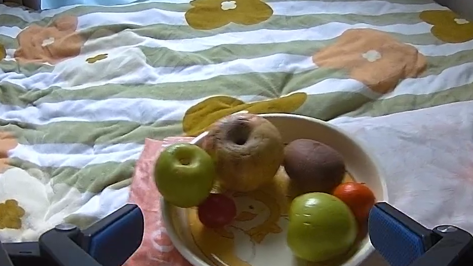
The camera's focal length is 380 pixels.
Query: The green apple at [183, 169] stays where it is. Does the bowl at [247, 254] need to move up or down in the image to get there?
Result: up
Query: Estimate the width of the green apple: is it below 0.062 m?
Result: yep
